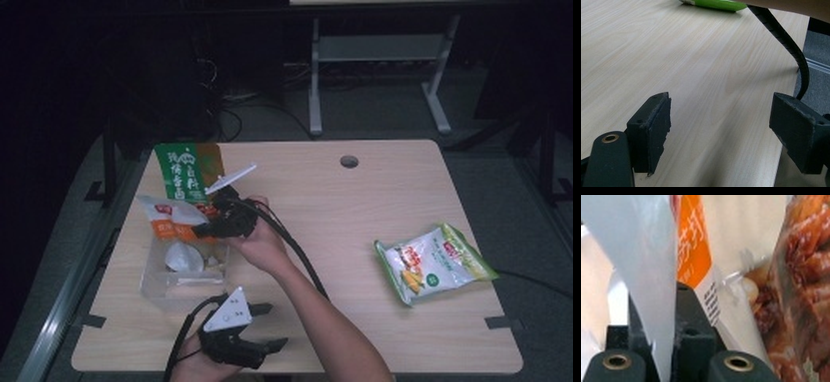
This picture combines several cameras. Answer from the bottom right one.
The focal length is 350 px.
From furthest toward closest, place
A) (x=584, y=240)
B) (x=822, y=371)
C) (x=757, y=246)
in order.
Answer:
1. (x=757, y=246)
2. (x=584, y=240)
3. (x=822, y=371)

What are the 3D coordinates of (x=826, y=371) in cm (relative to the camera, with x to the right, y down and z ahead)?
(4.9, 3.5, 16.1)

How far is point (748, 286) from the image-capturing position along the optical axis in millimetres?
258

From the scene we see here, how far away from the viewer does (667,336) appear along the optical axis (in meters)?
0.079

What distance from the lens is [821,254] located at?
0.569 ft

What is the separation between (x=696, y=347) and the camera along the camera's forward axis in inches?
3.06

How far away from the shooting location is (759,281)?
0.846ft

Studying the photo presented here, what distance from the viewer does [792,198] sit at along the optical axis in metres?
0.200

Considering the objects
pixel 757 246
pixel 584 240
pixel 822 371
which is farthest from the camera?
pixel 757 246

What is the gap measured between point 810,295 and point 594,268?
0.118 metres

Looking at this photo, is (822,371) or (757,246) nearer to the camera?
(822,371)

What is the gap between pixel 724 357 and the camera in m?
0.076

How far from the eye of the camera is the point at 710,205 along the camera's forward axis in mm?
214

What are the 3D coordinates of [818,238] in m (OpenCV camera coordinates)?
(0.051, -0.023, 0.176)

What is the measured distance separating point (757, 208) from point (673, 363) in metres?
0.174

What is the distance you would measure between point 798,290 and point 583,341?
0.138m

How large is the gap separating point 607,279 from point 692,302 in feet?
0.429

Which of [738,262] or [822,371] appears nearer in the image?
[822,371]

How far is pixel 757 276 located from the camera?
0.855 feet

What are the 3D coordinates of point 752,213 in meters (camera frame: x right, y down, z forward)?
(0.029, -0.049, 0.235)

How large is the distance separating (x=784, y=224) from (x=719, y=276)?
6.8 centimetres

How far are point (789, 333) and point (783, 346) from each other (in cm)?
1.7
